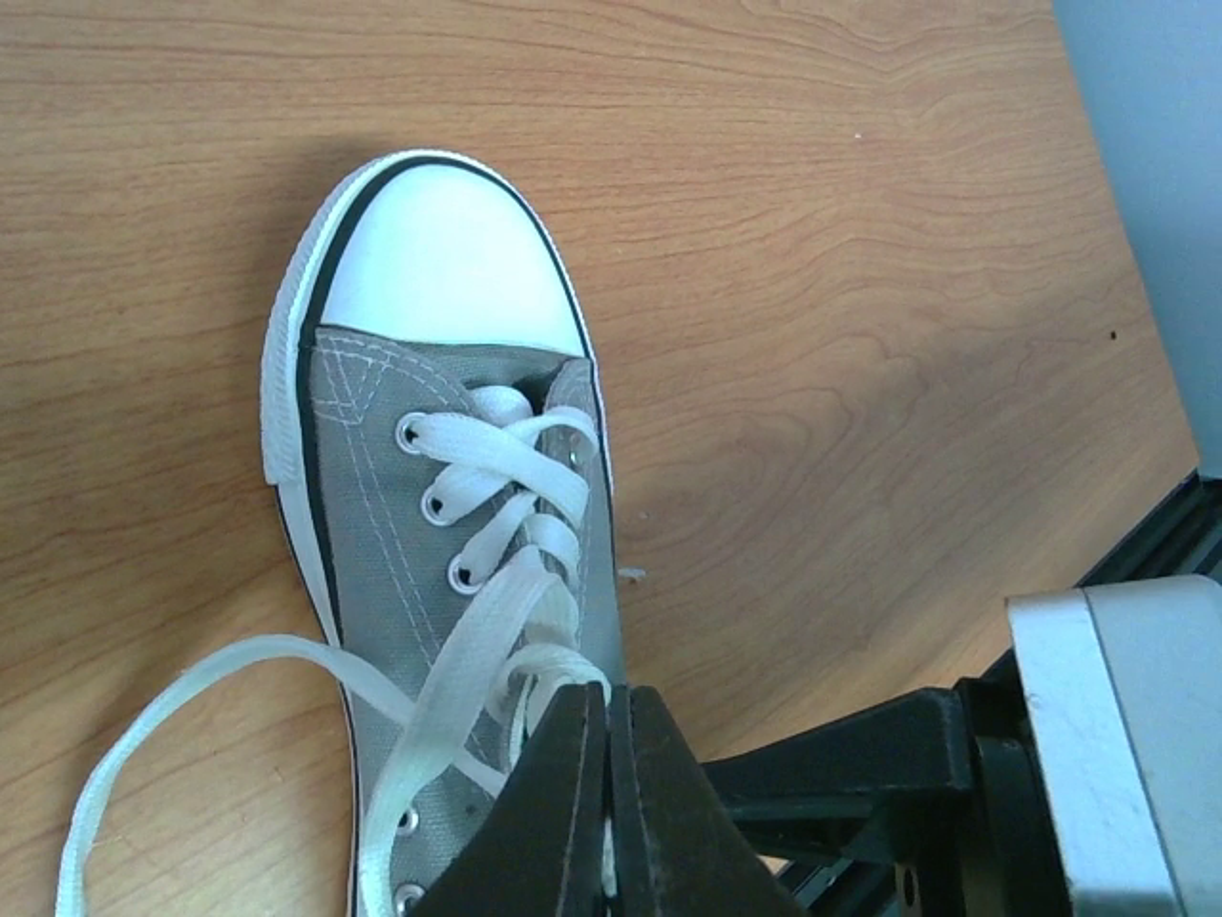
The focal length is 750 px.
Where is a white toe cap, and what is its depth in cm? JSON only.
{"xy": [447, 262], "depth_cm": 17.5}
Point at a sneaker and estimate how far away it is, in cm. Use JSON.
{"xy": [440, 469], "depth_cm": 16.1}
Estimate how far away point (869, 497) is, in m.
0.313
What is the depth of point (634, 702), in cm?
8.5
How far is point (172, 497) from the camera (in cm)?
17.3
